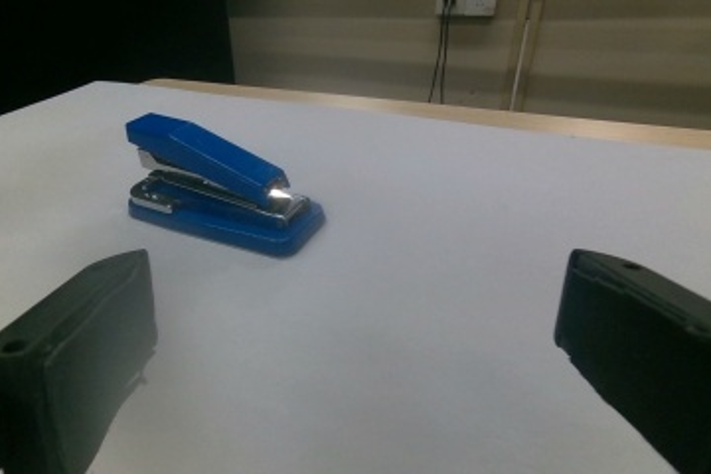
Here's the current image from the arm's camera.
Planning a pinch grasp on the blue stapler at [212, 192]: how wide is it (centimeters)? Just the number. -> 5.8
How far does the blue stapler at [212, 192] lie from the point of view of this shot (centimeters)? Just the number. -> 26.5
